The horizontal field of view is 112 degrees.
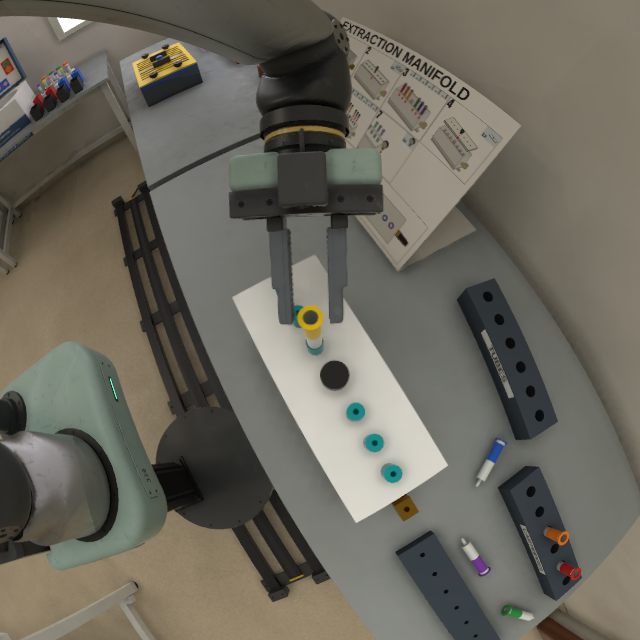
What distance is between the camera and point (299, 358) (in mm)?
340

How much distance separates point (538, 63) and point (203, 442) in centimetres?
122.2

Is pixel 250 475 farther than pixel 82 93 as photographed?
No

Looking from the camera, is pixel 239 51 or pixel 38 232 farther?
pixel 38 232

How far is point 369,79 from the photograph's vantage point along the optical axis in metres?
0.449

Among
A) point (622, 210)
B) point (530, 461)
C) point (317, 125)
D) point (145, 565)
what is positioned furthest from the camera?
point (145, 565)

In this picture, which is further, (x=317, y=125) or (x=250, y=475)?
(x=250, y=475)

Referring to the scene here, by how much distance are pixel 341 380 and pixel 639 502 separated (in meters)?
0.685

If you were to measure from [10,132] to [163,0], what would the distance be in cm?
197.3

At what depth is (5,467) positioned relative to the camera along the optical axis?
18.5cm

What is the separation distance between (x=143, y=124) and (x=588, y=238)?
108.1cm

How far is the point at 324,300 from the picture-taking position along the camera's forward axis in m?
0.363

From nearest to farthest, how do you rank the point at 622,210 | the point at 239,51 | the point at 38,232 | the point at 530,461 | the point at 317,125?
the point at 239,51 < the point at 317,125 < the point at 622,210 < the point at 530,461 < the point at 38,232

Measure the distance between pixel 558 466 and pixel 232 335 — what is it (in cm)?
58.2

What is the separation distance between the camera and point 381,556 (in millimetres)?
376

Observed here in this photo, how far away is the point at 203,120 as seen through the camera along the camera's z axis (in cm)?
70.9

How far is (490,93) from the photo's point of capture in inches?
15.11

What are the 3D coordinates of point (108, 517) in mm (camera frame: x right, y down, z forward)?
(-275, 257, 308)

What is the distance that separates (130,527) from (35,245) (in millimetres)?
2309

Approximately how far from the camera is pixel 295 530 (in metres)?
1.031

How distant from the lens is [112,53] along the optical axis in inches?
52.09

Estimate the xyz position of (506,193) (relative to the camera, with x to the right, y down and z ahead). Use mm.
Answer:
(330, -224, 484)

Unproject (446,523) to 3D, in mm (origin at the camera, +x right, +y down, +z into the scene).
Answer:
(184, 296, 388)
